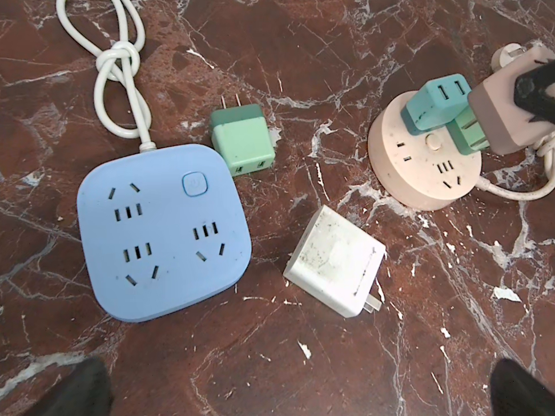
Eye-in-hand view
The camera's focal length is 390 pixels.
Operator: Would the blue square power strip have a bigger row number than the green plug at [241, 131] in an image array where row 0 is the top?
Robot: Yes
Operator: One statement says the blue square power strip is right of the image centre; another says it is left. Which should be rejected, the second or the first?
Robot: The first
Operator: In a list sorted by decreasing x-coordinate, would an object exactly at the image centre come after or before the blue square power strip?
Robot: Before
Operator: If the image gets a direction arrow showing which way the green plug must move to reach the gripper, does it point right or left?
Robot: Right
